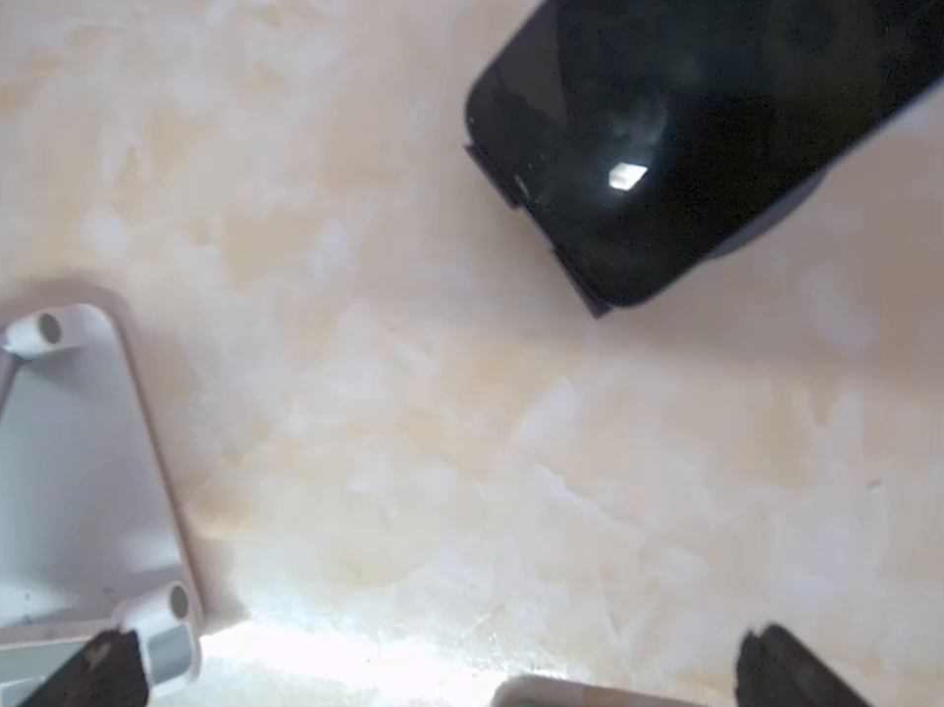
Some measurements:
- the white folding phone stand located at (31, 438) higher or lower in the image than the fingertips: Higher
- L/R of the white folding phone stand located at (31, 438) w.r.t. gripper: Left
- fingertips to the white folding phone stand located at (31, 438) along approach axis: 0.117 metres
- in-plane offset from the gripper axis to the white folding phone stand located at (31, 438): Left: 0.133 metres; down: 0.054 metres
